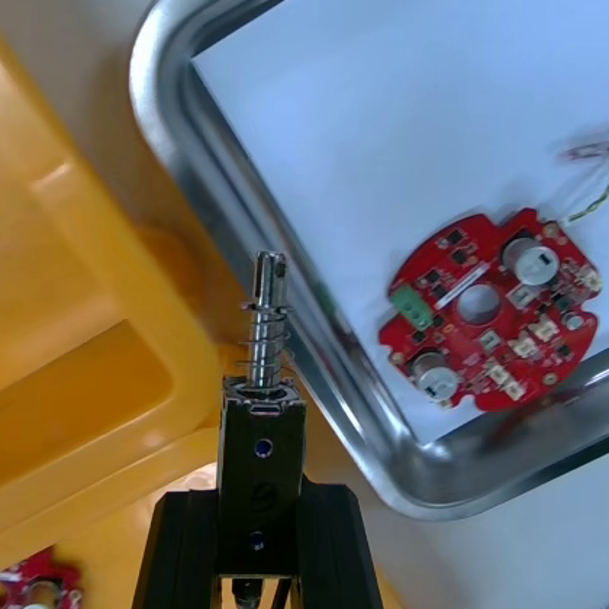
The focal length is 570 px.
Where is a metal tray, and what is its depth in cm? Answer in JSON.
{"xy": [170, 102], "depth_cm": 19.0}
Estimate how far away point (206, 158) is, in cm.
20.4
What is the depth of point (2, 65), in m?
0.141
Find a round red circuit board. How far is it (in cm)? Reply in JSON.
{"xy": [525, 344], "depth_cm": 24.2}
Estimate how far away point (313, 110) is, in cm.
21.7
